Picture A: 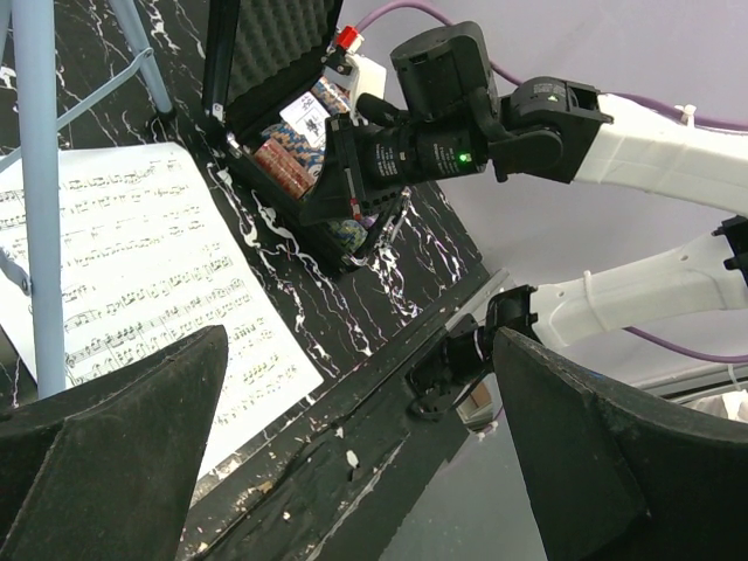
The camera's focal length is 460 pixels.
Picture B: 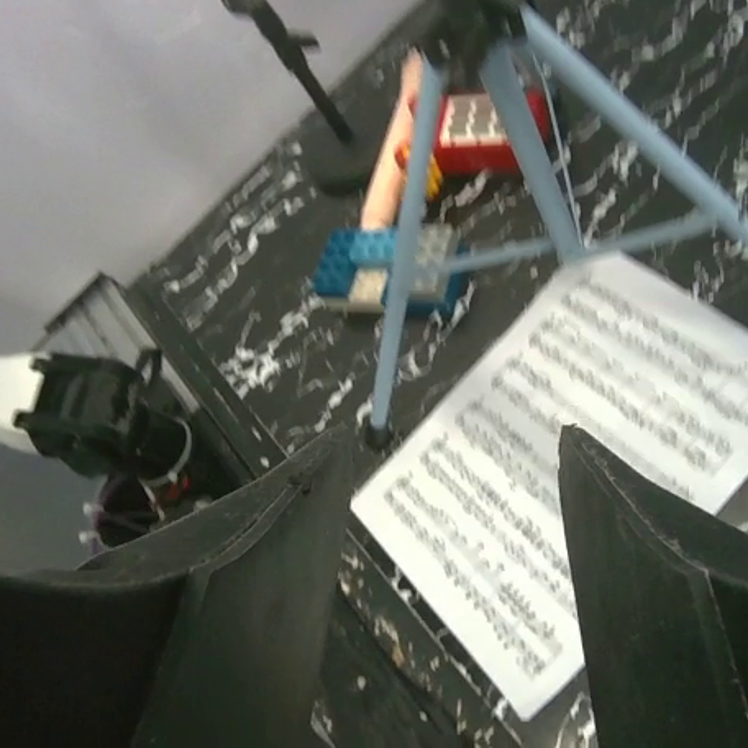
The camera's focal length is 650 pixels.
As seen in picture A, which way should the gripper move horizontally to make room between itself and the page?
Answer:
right
